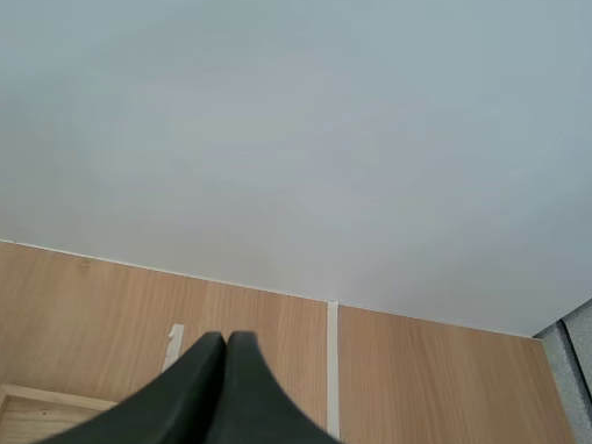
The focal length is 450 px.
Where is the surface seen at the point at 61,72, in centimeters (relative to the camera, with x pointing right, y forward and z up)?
(-16.1, 30.2, 10.2)

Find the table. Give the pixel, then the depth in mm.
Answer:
[440, 400], 477 mm

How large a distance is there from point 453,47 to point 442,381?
359 mm

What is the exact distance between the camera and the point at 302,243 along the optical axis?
43.8cm

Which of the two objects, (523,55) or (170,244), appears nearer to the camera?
(523,55)

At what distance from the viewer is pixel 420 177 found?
0.362m

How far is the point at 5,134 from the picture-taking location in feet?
1.142

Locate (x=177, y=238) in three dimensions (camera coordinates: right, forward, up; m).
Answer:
(-0.118, 0.444, -0.017)

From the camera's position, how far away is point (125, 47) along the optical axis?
0.286 metres

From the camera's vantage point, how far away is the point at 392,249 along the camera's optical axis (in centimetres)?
43.8

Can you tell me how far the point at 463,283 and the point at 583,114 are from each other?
0.709 feet

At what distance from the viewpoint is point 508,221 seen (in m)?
0.397

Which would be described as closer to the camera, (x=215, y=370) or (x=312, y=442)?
(x=312, y=442)

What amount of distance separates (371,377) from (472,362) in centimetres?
12.9

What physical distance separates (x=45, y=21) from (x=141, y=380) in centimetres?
30.8

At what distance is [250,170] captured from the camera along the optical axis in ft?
1.199

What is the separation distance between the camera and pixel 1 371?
1.270 feet

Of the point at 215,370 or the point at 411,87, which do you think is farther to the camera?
the point at 411,87
